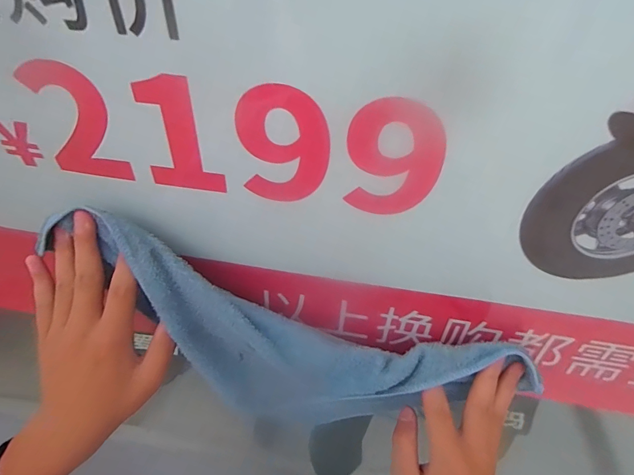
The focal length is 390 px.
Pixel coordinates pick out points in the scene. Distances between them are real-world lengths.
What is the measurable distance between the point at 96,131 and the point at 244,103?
10.6 centimetres

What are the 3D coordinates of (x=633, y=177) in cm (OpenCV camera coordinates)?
(18.2, -3.4, 22.1)

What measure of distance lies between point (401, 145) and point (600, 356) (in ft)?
0.872

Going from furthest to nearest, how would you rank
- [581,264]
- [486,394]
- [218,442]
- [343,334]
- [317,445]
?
[218,442], [317,445], [343,334], [486,394], [581,264]

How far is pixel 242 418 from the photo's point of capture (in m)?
1.654

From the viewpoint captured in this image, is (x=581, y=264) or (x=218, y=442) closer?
(x=581, y=264)

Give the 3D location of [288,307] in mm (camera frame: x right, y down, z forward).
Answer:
(-26, 64, 356)

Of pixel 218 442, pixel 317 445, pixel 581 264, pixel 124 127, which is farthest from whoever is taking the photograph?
pixel 218 442

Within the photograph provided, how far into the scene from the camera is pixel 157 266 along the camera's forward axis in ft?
0.935

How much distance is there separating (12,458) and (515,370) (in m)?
0.414

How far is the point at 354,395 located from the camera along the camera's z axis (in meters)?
0.331

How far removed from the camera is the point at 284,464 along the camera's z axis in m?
1.530

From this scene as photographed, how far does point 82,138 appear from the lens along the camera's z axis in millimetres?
260

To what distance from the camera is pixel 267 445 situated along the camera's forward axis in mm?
1584

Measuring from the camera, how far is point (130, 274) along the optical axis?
28.4cm

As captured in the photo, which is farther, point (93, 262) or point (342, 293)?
point (342, 293)

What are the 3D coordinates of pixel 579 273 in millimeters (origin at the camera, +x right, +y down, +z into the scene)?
(188, 26, 276)

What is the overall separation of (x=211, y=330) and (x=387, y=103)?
223mm

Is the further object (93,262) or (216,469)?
(216,469)

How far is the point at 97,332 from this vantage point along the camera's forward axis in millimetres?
289

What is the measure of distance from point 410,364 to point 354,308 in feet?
0.217

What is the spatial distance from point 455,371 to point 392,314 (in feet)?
0.221

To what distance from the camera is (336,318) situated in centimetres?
35.4
